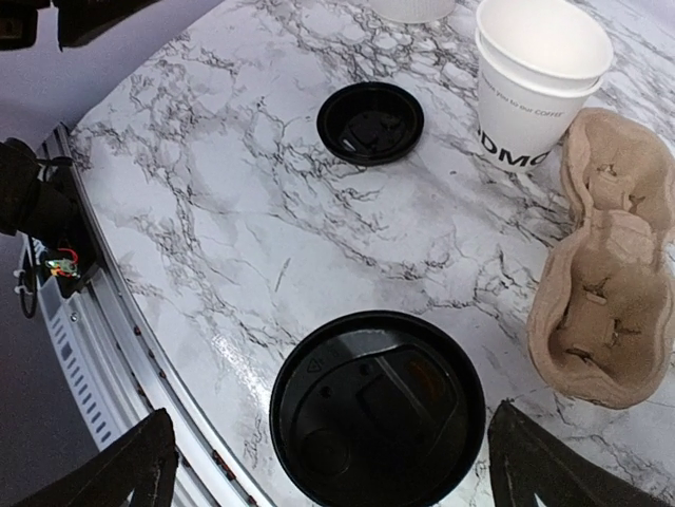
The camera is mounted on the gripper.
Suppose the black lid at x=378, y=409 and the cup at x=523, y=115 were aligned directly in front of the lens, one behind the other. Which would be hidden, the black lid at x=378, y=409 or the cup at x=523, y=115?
The cup
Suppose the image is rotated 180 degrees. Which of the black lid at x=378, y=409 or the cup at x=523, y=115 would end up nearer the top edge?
The black lid
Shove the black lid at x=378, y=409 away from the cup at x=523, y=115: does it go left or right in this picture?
Left
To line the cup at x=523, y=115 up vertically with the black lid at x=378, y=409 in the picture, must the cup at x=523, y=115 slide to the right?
No
